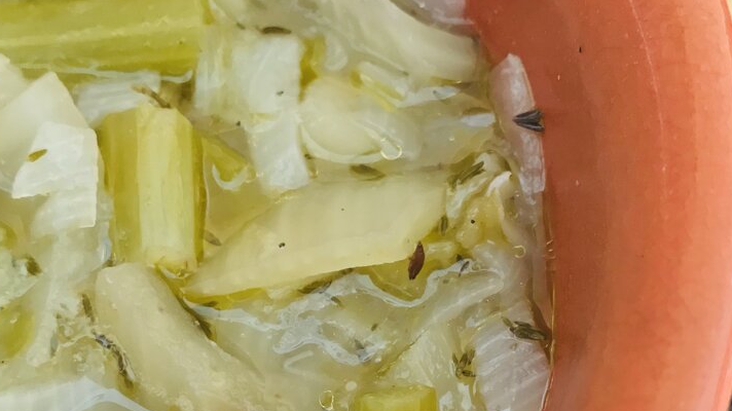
How far back is the chopped celery piece at (324, 234) relative to the point at (722, 355), as seen by the camera?
A. 3 centimetres
B. 4 centimetres
C. 6 centimetres

C

Can you tell how far the point at (167, 394) is from the camera?
A. 40 centimetres
B. 65 centimetres
C. 25 centimetres
D. 105 centimetres

C

Please report the distance between the lens and the point at (518, 299).
A. 38 centimetres
B. 25 centimetres

B

From where this photo was taken, how far away is the point at (98, 129)?
A. 26 centimetres
B. 48 centimetres
C. 87 centimetres

A

Quick check: how far is the point at (518, 299) from the chopped celery piece at (324, 234)?
A. 4 centimetres
B. 7 centimetres
C. 2 centimetres
D. 12 centimetres

A

